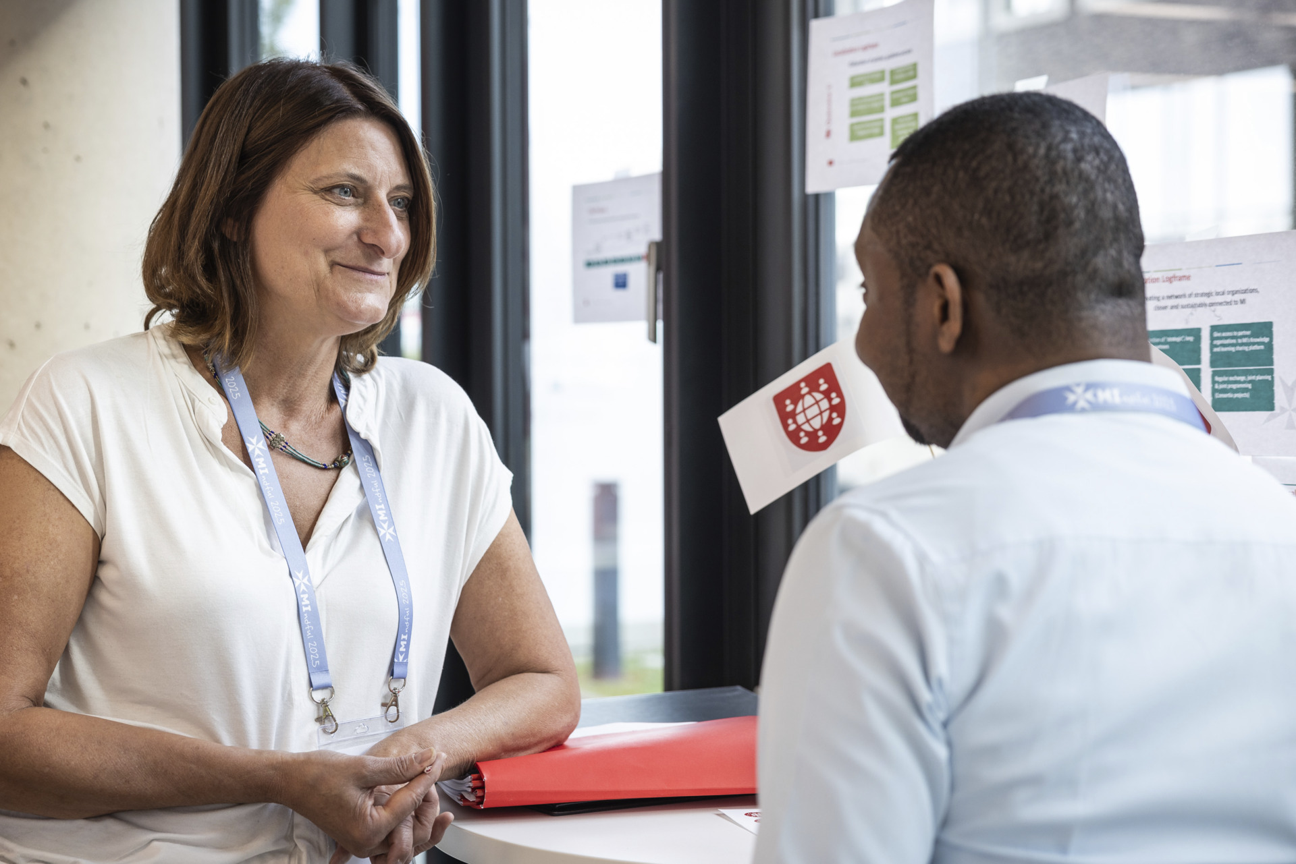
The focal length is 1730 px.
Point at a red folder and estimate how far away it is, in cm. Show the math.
Position in the image: (626, 765)
Edges: (460, 799), (753, 753)
Span in the image = √((753 − 460)² + (799 − 753)²) = 297 px
Physical span ≈ 24.5 cm
Depth = focal length × physical span ÷ span in the image = 1730 × 24.5 ÷ 297 = 142.7 cm
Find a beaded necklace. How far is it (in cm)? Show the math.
Position in the image: (280, 438)
Edges: (202, 360), (331, 469)
Span in the image = √((331 − 202)² + (469 − 360)²) = 169 px
Physical span ≈ 15.4 cm
Depth = focal length × physical span ÷ span in the image = 1730 × 15.4 ÷ 169 = 157.6 cm
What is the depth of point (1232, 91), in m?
1.440
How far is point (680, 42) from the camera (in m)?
1.906
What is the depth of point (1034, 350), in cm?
110.5
